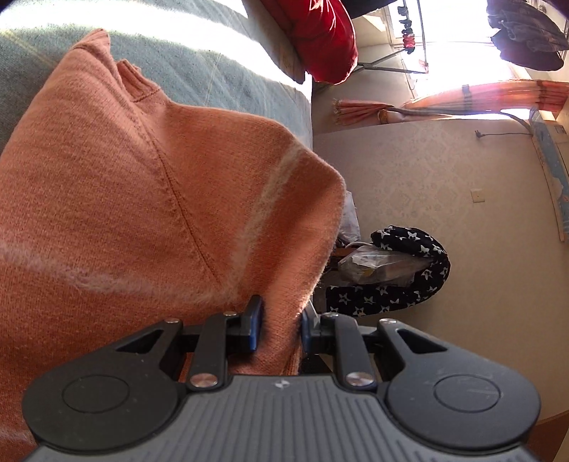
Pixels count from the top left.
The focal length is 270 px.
Which lies at the greater depth: the grey-blue bedspread at (199, 68) or the star-patterned bag at (379, 298)? the star-patterned bag
What's the depth to the spot at pixel (121, 157) (centimeters)? A rough figure will do. 13 centimeters
checking depth order, the spot at pixel (404, 80) or the spot at pixel (362, 294) nearer the camera? the spot at pixel (362, 294)
